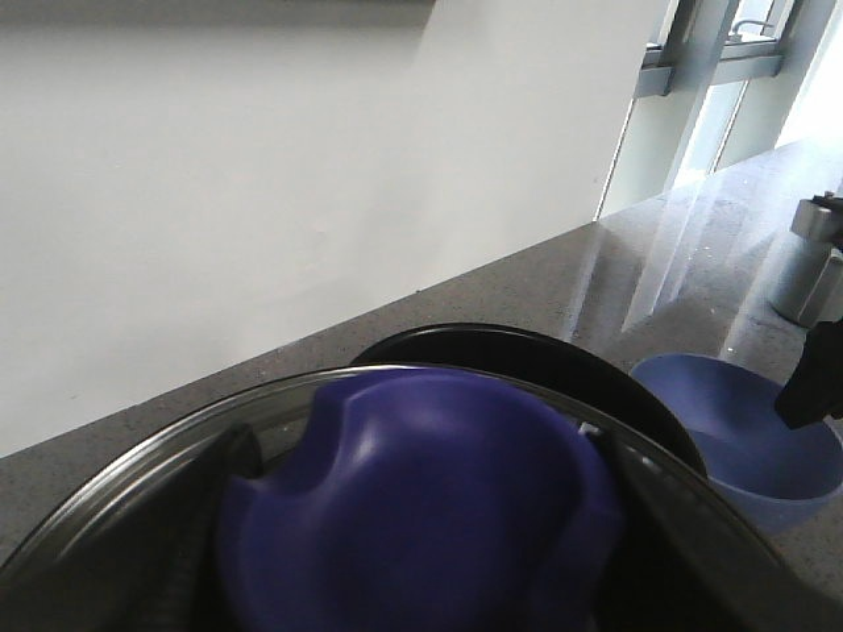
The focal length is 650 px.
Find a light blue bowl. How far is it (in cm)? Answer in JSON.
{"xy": [777, 473], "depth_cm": 47.9}
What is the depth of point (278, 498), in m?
0.085
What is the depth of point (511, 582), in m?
0.085
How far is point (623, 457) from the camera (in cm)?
10.5
